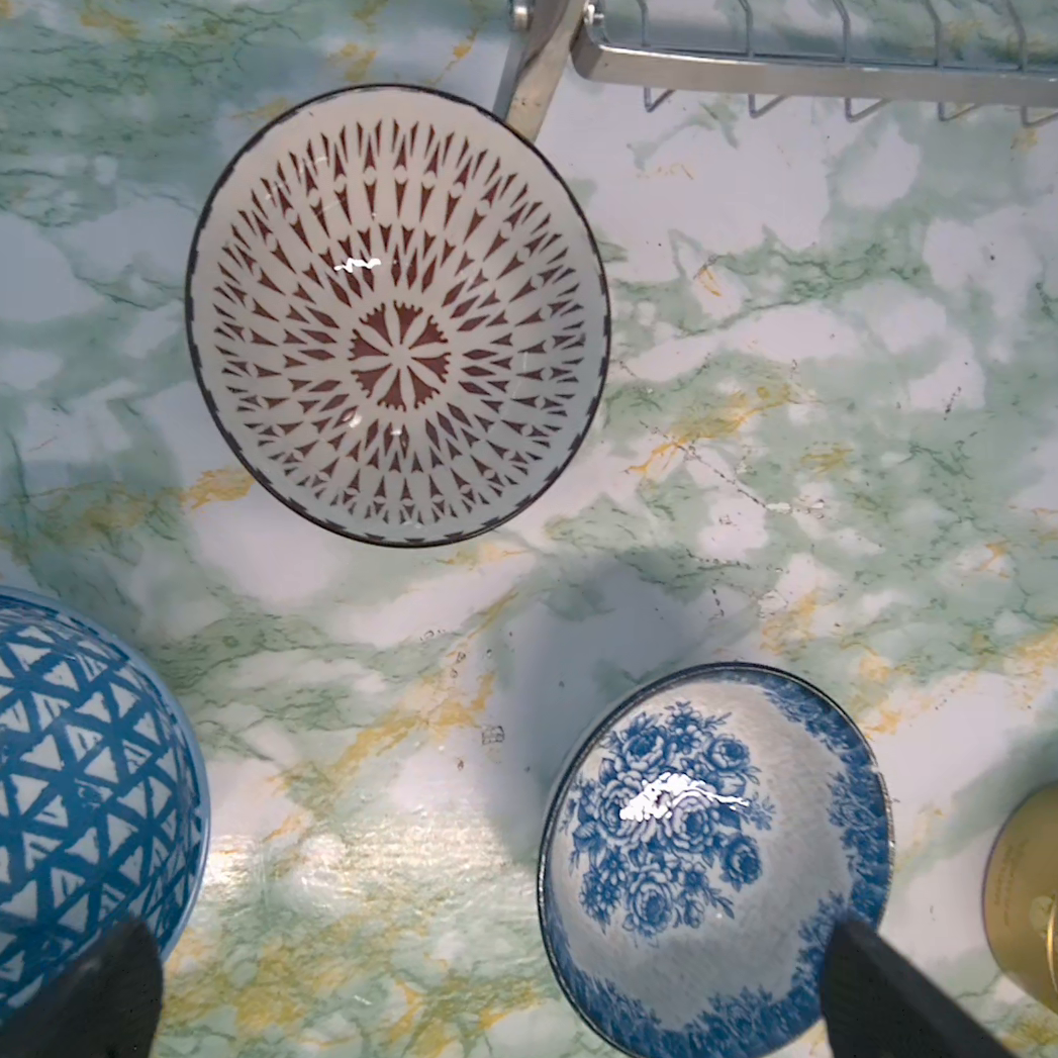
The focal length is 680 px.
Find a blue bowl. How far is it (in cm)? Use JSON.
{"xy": [717, 827], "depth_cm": 25.9}
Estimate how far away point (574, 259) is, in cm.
19.9
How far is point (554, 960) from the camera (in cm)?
20.1
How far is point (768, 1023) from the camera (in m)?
0.22
